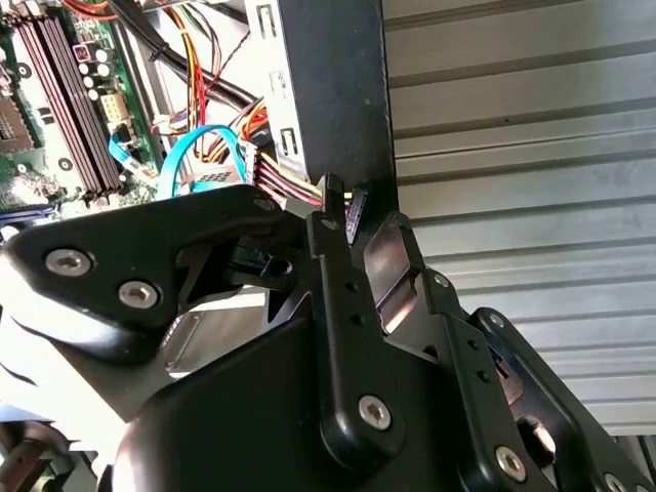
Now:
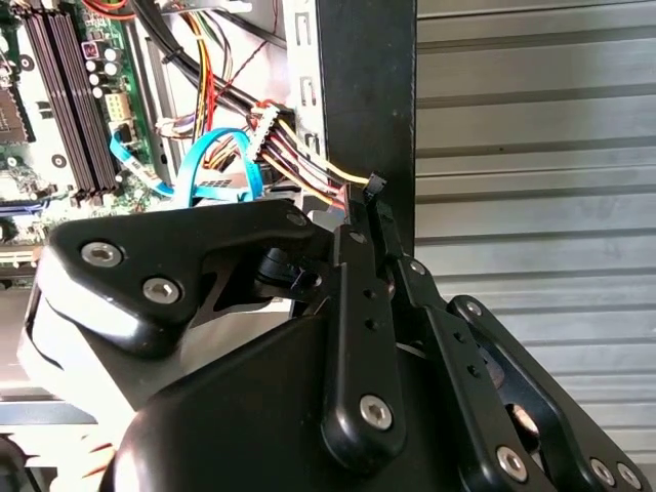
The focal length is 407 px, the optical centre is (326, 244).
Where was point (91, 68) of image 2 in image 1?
[85, 70]
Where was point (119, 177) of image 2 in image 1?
[123, 177]
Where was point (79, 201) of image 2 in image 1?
[87, 202]
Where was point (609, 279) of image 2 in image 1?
[629, 249]
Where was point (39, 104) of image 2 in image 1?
[40, 110]
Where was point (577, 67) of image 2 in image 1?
[585, 26]
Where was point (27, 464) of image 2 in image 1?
[70, 449]
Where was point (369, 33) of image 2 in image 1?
[333, 20]
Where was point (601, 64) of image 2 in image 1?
[611, 20]
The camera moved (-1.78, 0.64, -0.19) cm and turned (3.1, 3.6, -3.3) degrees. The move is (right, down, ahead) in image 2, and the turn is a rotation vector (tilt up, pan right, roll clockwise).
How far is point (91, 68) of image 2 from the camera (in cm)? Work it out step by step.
In image 1: (85, 70)
Lens distortion: small
With the camera's turn undone = (85, 70) rotated by (-3.1, -3.6, 3.3) degrees = (65, 75)
Shift in x = 65 - 91 = -26 px
Pixels from centre = 65 - 326 = -261 px
Depth = (focal length * move right - pixels from centre * move ahead) / shift = (407 * (-1.78) - (-261) * (-0.19)) / (-26) = (-724.46 - 49.59) / (-26) = -774.05 / (-26) = 29.8 cm
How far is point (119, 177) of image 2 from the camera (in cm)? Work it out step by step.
In image 1: (123, 177)
Lens distortion: small
With the camera's turn undone = (123, 177) rotated by (-3.1, -3.6, 3.3) degrees = (96, 185)
Shift in x = 96 - 119 = -23 px
Pixels from centre = 96 - 326 = -230 px
Depth = (focal length * move right - pixels from centre * move ahead) / shift = (407 * (-1.78) - (-230) * (-0.19)) / (-23) = (-724.46 - 43.7) / (-23) = -768.16 / (-23) = 33.4 cm
